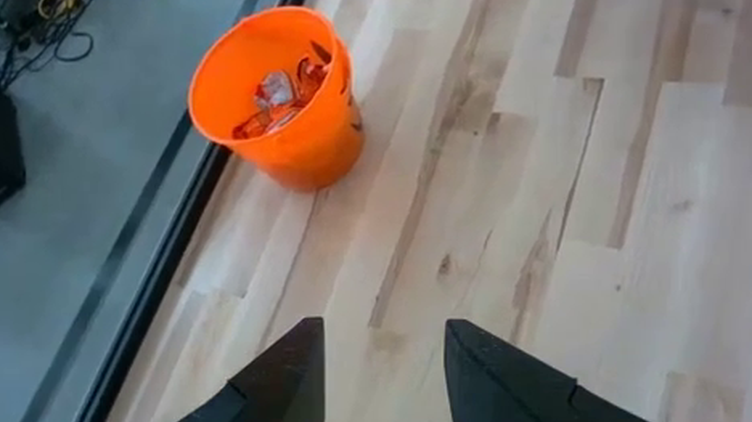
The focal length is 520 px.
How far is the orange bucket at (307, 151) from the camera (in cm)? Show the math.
True size ≈ 16.3 cm
Edge pixels: (215, 45), (362, 137)
Apparent size = √((362 - 215)² + (137 - 45)²) = 173 px
Depth = focal length × true size / apparent size = 520 × 16.3 / 173 = 49.0 cm
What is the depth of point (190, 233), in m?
0.563
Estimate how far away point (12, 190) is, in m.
2.144
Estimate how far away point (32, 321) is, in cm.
186.9
